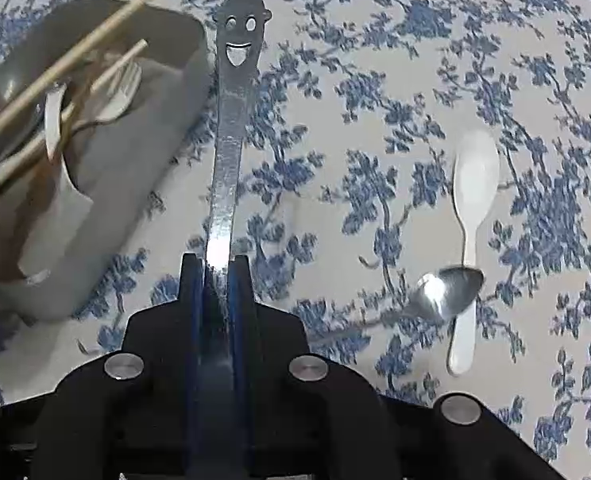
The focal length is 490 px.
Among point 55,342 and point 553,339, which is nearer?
point 55,342

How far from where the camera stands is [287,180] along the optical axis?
30.2 centimetres

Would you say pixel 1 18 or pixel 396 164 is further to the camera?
pixel 1 18

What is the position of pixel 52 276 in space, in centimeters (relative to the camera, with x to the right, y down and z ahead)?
(-11.1, 2.0, 20.8)

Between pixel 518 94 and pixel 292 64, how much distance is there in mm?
189

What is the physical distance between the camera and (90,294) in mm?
250

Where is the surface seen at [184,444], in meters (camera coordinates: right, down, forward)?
(-0.016, 0.033, 0.072)

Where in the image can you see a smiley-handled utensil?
(233,106)

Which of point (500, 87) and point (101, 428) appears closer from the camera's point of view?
point (101, 428)

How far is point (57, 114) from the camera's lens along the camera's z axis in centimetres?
27.7

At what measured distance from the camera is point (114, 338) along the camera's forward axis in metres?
0.245

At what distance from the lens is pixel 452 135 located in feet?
1.091

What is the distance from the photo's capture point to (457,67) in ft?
1.207

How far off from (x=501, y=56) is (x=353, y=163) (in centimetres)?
19.3

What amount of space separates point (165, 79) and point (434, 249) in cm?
21.8

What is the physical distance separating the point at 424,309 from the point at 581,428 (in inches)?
5.09

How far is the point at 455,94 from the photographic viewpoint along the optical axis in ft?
1.155

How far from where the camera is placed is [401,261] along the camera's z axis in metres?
0.284
